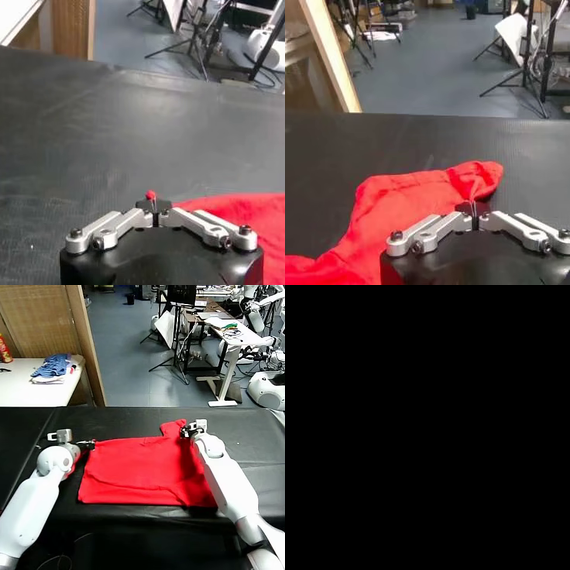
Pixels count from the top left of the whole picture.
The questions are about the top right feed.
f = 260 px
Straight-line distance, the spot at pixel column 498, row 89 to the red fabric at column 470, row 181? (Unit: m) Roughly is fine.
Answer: 2.2 metres
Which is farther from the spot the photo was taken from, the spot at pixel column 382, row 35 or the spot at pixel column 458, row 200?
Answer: the spot at pixel column 382, row 35
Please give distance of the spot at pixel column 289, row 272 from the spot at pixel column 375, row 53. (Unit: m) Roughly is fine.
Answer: 3.6 metres
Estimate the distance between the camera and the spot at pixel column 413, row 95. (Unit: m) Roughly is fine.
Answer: 2.4 metres
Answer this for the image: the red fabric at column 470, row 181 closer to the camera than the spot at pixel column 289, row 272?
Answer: no
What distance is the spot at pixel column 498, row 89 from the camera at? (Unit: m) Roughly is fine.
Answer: 2.2 metres
